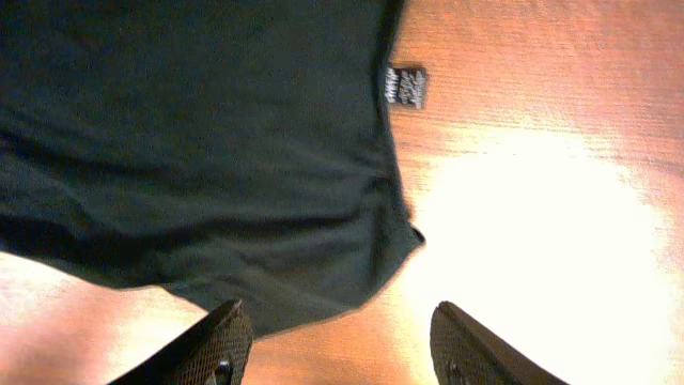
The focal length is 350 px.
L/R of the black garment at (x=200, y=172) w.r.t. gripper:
left
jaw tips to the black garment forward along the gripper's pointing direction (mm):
139
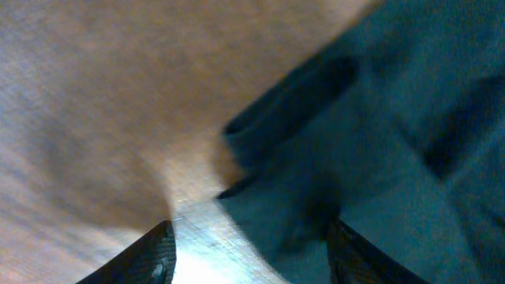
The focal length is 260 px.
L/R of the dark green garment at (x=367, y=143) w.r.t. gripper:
right
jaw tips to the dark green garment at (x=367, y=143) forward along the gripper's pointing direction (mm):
23
